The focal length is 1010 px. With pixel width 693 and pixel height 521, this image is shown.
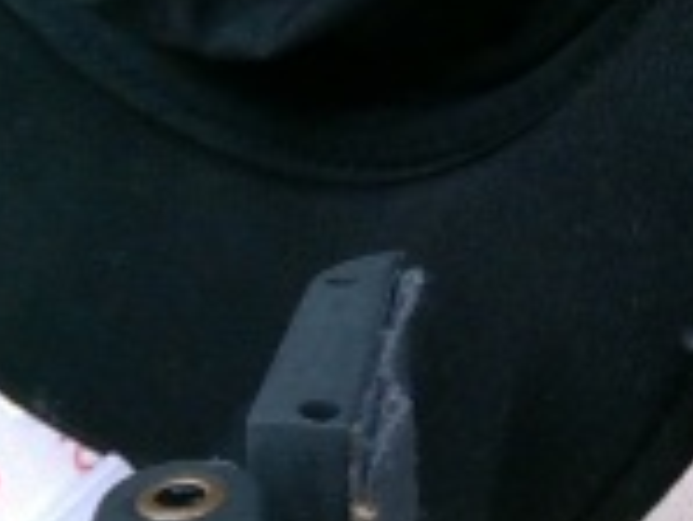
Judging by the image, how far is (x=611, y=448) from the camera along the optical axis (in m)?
0.120

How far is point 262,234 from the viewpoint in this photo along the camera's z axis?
0.563 ft

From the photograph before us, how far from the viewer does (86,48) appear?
176 mm

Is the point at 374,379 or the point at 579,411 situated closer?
the point at 374,379

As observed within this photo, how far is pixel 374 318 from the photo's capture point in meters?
0.093

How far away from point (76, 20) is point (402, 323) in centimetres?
10.3

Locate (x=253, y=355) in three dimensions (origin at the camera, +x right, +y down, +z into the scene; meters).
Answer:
(-0.015, 0.016, 0.172)

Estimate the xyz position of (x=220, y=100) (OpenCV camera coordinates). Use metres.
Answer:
(-0.020, -0.026, 0.171)

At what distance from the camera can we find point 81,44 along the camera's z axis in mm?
176

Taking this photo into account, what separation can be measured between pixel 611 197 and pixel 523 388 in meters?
0.028

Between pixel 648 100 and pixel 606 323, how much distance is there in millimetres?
28

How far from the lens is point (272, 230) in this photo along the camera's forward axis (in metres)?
0.171

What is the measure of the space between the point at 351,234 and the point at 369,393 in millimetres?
83

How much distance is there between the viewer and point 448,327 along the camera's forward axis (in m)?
0.137

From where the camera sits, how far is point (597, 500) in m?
0.123

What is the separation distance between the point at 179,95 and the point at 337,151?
0.029m

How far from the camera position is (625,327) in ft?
0.371

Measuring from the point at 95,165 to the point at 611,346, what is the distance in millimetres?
100

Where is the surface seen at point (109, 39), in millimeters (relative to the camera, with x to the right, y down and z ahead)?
(-38, -36, 175)
